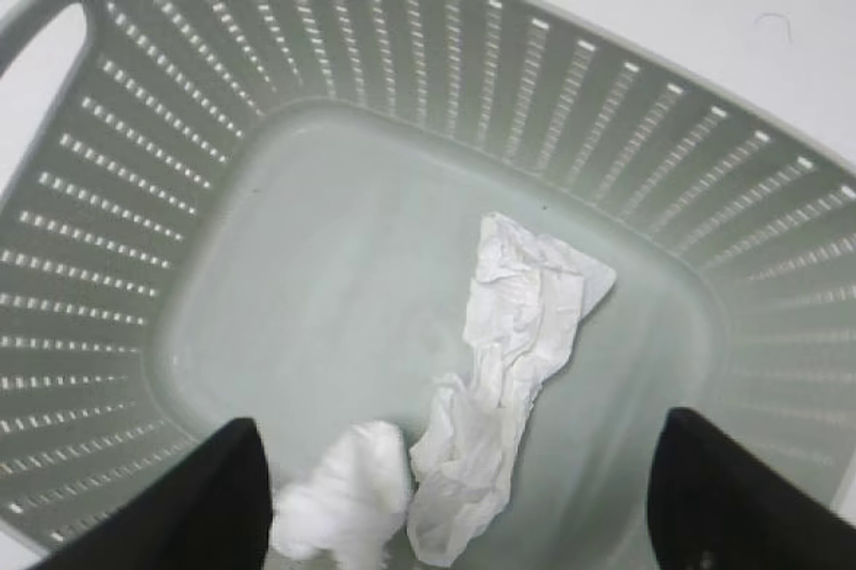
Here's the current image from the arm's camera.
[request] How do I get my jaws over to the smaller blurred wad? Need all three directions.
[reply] 1.4 inches left, 2.7 inches down and 3.3 inches forward in the hand's frame.
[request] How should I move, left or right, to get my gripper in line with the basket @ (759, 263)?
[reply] Hmm, right.
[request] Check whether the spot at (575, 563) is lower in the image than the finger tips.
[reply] Yes.
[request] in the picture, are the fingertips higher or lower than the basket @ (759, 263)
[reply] The fingertips are lower in the picture.
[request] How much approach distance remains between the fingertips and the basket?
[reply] Estimated 3.9 inches.
